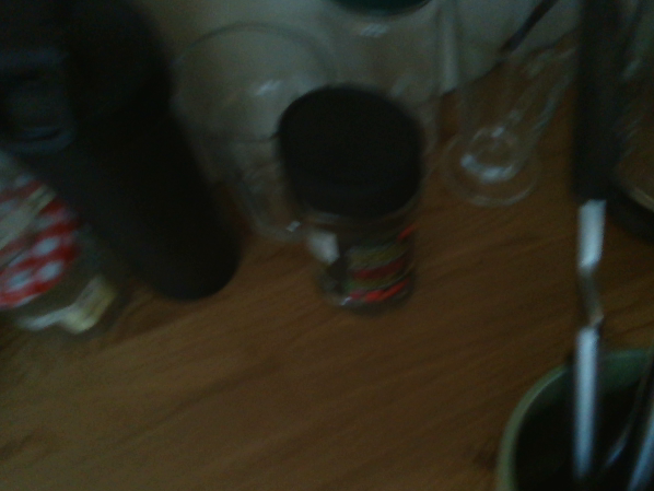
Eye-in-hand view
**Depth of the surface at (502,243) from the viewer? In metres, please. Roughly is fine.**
Around 0.33 m.

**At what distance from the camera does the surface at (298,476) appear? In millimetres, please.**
Estimated at 277 mm.

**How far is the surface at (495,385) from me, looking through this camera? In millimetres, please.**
That's 294 mm.

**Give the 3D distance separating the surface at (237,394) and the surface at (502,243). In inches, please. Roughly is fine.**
Around 6 in, point to point.

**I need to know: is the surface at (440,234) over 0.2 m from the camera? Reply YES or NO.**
YES.

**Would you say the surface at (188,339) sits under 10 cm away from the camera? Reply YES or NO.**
NO.

